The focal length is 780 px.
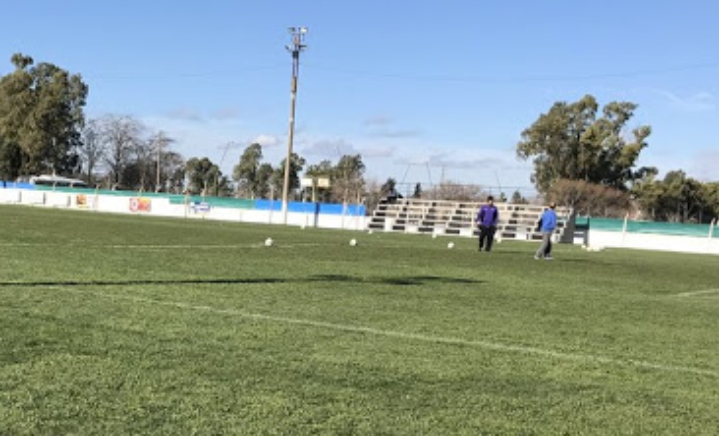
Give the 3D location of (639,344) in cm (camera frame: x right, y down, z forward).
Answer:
(288, 131, 811)

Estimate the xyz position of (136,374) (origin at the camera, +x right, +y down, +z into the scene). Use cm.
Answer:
(-156, 109, 539)

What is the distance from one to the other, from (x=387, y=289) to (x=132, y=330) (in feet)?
18.6

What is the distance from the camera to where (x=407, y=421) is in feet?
15.2

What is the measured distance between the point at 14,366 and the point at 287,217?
158 ft

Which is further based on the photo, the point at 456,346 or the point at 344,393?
the point at 456,346

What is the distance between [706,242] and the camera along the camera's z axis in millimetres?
45725

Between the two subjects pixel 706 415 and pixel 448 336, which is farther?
pixel 448 336

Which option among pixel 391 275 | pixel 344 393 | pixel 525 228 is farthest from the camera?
pixel 525 228

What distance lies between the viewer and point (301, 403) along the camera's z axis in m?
4.86

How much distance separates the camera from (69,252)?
15603 millimetres

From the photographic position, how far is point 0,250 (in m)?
14.9

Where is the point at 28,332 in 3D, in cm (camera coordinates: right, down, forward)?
(-285, 99, 663)

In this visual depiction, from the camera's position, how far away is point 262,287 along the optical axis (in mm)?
11338

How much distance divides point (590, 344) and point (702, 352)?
3.65ft

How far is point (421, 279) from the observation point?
14.3m

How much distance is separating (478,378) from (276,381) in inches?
62.4

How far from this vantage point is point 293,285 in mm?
11897

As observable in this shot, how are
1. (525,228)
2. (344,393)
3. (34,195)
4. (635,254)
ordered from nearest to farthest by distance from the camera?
(344,393), (635,254), (525,228), (34,195)

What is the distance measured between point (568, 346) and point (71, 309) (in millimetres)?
5095

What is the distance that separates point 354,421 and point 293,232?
1229 inches

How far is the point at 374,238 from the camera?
114 ft

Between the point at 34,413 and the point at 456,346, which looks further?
the point at 456,346
